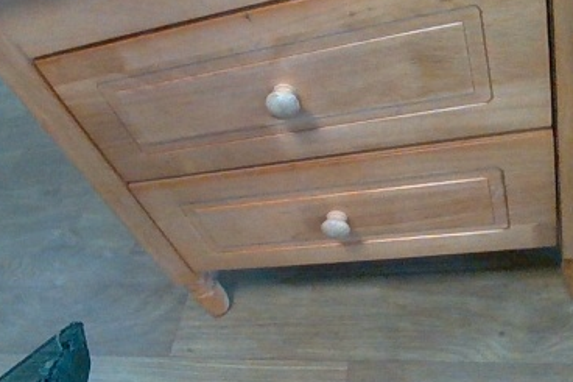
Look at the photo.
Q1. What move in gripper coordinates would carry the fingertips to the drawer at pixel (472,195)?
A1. right by 151 mm, down by 183 mm and forward by 368 mm

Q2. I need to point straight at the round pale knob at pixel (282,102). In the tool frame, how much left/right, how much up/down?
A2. left by 6 mm and down by 94 mm

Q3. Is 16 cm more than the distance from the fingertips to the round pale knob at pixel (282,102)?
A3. no

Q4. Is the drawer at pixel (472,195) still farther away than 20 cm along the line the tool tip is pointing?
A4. yes

